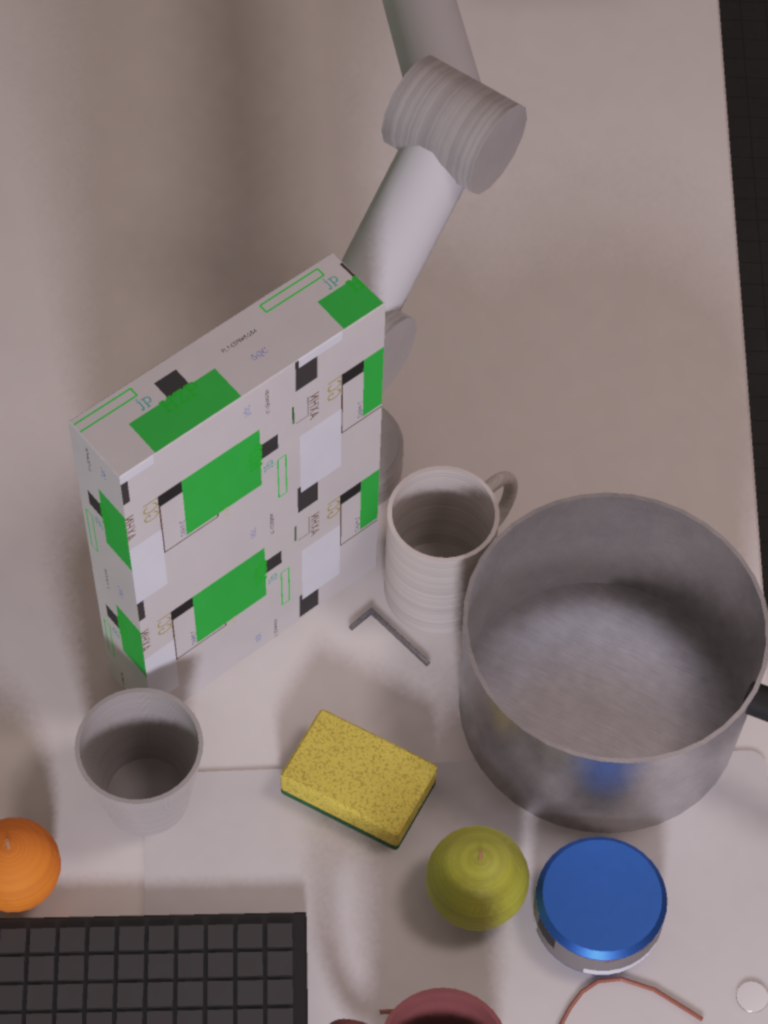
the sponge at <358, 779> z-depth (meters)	1.58
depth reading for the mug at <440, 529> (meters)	1.69
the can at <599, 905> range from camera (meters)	1.53
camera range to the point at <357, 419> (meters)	1.51
